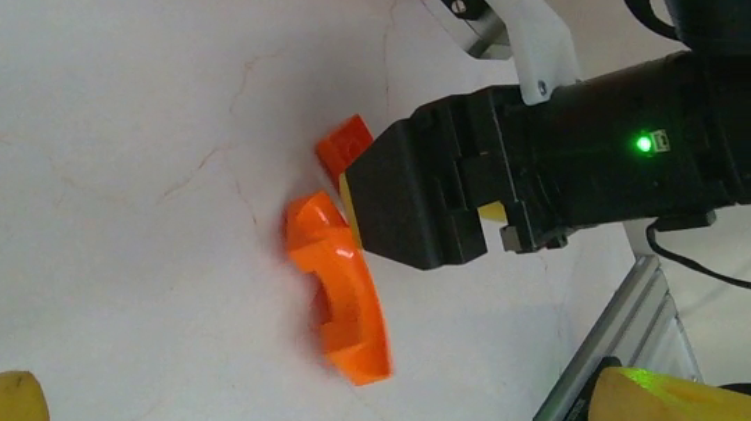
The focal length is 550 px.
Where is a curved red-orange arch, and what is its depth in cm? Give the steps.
Position in the image: (342, 299)
Edges: (304, 196), (370, 382)
Apparent size = sqrt((370 - 304)^2 + (382 - 196)^2) = 197 px
Real size: about 8.9 cm
Depth = focal length * real size / apparent size = 550 * 8.9 / 197 = 24.8 cm
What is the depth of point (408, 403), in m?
0.283
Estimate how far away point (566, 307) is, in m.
0.430
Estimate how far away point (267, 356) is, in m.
0.232
